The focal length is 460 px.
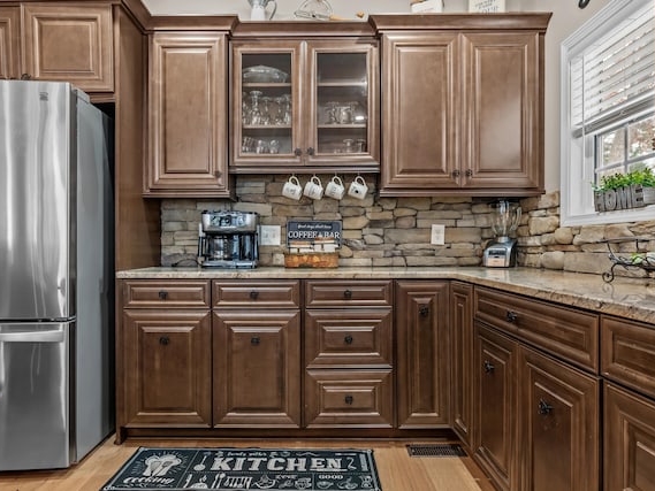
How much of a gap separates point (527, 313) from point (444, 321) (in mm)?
848

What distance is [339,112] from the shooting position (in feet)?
9.26

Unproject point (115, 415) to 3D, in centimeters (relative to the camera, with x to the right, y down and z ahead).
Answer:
(-116, 93, 251)

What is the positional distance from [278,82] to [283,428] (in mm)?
1990

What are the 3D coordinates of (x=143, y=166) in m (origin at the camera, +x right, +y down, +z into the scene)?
(-1.09, -0.47, 2.70)

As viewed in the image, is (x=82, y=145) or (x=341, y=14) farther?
(x=341, y=14)

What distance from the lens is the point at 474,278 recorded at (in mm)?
2100

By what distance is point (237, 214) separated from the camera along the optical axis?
275cm

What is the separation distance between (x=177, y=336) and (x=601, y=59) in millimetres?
2537

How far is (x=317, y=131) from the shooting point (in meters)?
2.78

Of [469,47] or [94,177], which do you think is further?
[469,47]

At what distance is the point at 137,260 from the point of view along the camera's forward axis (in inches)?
105

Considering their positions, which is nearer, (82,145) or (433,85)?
(82,145)

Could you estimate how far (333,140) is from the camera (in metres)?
2.82

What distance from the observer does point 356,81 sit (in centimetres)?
281

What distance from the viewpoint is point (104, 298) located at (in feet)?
7.90

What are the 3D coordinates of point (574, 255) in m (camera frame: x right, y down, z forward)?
(1.24, 0.05, 2.36)

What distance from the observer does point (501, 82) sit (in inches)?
107

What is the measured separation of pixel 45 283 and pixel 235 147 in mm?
1251

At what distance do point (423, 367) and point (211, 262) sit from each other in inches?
53.1

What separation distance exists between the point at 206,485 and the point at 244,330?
734mm
